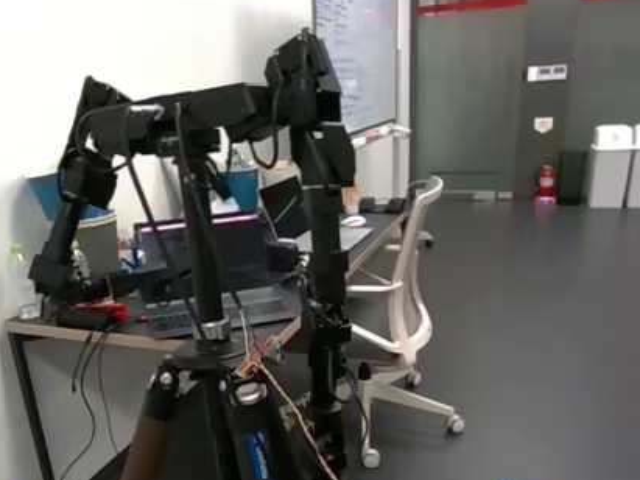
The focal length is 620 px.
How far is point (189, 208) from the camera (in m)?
0.65
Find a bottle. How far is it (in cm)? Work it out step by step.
Location: (28, 306)
Edges: (11, 255), (32, 318)
Size in pixels = sqrt((32 - 11)^2 + (318 - 255)^2) = 66 px
True size: about 18.5 cm
Depth = focal length * true size / size in pixels = 620 * 18.5 / 66 = 173.8 cm
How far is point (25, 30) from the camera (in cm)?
167.4
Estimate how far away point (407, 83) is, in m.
6.13
